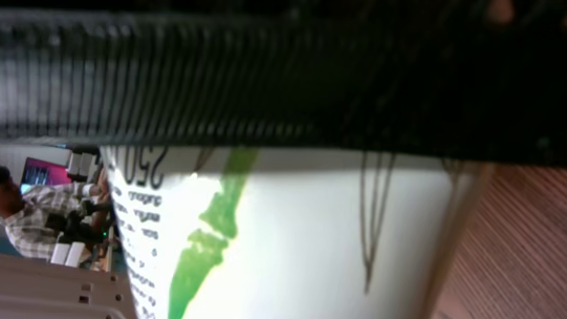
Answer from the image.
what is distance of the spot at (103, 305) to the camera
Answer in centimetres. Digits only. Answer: 30.2
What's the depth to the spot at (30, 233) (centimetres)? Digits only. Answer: 155.9
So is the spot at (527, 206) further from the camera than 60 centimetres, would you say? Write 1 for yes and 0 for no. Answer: 0
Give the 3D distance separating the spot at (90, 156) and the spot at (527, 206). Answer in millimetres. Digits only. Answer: 2668
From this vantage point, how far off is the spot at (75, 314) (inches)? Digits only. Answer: 11.3
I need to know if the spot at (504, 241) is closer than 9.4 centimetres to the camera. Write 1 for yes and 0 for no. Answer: 0
